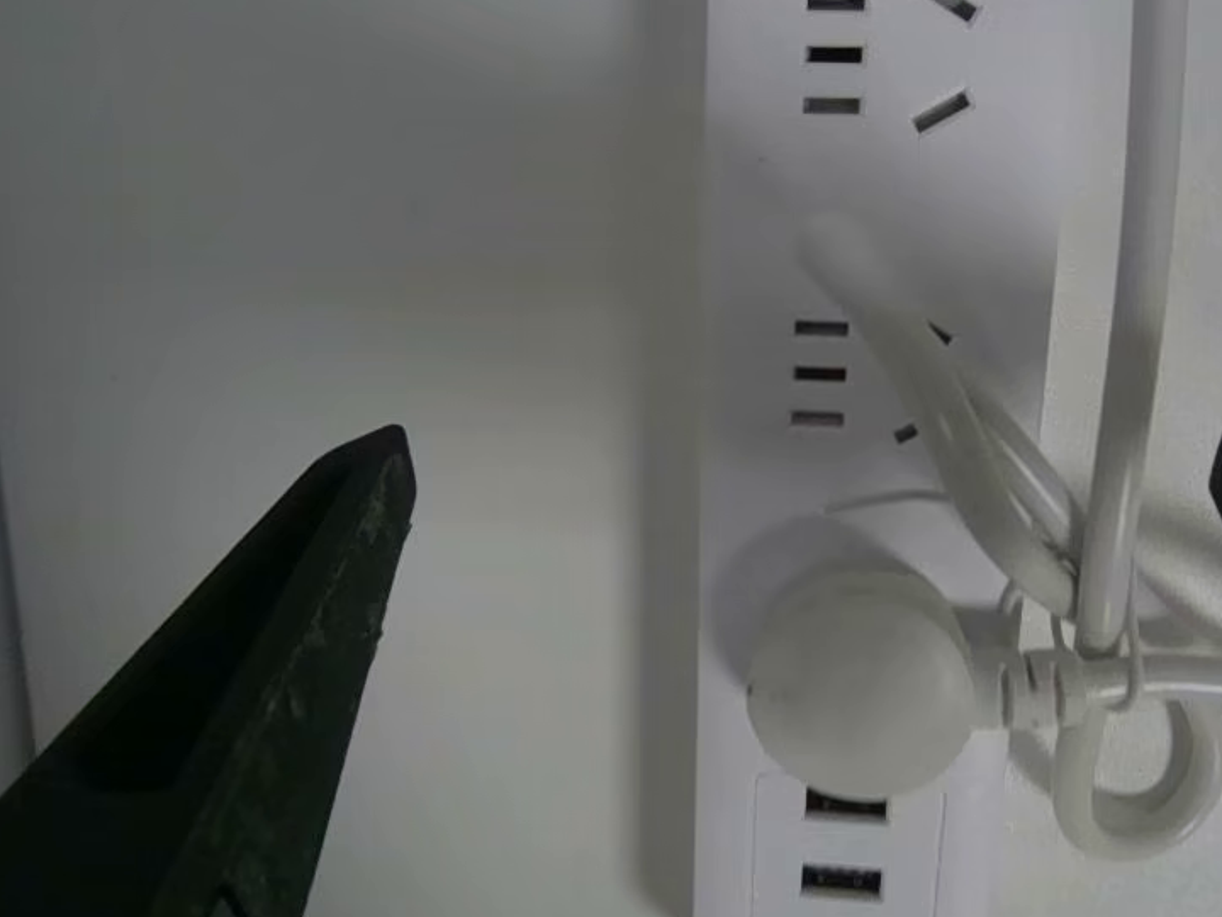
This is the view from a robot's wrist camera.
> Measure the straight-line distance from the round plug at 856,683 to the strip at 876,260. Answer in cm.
5.9 centimeters
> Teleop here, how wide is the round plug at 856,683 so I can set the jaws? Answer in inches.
1.3 inches
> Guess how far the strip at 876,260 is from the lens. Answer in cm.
14.7 centimeters
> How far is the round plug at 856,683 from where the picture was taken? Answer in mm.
155 millimeters
